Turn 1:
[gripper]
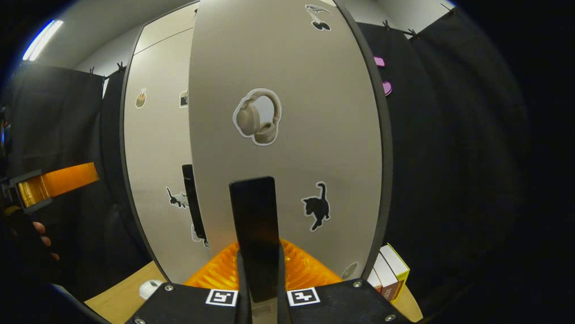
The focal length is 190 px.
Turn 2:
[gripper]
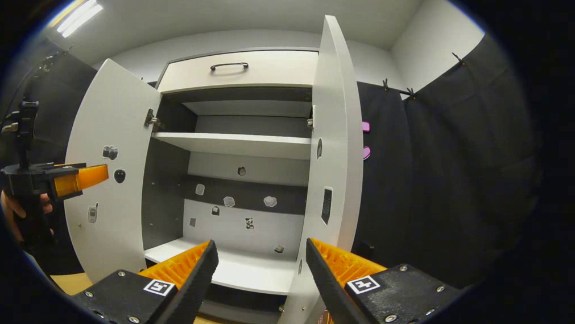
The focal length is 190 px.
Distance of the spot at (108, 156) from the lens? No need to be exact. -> approximately 252 millimeters
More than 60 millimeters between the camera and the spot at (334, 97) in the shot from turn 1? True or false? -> true
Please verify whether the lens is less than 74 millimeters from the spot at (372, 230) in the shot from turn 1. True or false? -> false
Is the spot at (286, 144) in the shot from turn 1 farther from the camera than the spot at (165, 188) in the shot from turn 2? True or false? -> false
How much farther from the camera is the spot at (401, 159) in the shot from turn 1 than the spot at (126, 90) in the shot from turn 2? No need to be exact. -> 386 millimeters
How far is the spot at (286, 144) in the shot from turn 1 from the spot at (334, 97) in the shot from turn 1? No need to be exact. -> approximately 60 millimeters
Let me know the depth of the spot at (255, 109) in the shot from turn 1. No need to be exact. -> approximately 118 millimeters
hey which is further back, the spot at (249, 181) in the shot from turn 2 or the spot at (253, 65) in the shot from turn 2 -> the spot at (249, 181) in the shot from turn 2
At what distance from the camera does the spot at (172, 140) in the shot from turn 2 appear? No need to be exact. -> approximately 451 millimeters
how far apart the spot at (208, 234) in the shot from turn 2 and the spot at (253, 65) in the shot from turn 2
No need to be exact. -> approximately 678 millimeters
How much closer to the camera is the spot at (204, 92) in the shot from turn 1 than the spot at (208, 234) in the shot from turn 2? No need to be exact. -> 499 millimeters
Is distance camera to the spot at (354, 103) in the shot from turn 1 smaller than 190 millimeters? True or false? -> true
